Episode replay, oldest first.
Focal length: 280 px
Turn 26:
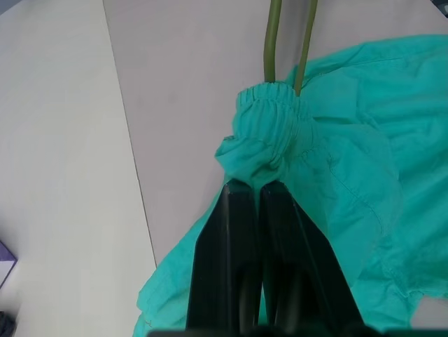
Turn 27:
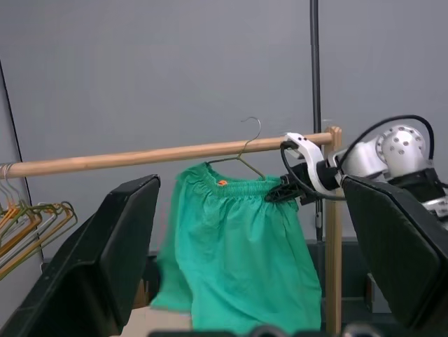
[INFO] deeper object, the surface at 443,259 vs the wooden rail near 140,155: The wooden rail near 140,155
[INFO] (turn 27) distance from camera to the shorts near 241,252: 0.471 m
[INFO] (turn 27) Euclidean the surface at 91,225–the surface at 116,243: 0.008 m
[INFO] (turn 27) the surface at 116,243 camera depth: 0.067 m
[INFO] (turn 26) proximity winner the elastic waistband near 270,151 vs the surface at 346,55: The elastic waistband near 270,151
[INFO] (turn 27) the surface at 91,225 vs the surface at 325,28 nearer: The surface at 91,225
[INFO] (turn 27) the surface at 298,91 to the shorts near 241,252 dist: 0.515 m
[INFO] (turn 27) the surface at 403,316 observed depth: 0.069 m
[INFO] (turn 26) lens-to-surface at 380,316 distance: 0.216 m
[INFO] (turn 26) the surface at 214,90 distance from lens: 0.349 m
